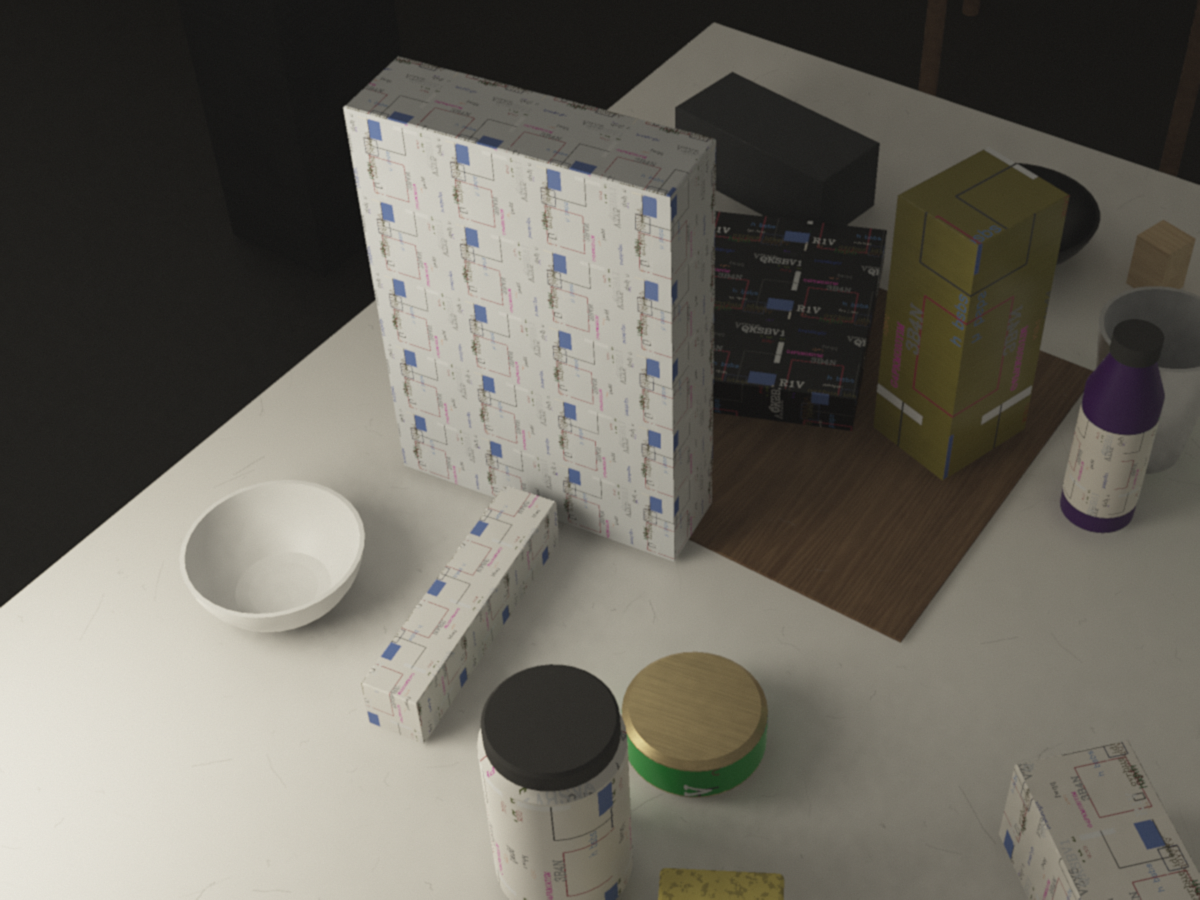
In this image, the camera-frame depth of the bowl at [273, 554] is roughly 112.4 centimetres.
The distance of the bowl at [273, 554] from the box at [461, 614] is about 16.1 centimetres.
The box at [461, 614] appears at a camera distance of 103.6 centimetres.
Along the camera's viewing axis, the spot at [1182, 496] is 113.7 centimetres out.
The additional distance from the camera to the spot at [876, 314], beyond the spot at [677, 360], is 28.3 centimetres.
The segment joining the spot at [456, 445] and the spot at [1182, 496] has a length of 48.6 centimetres.
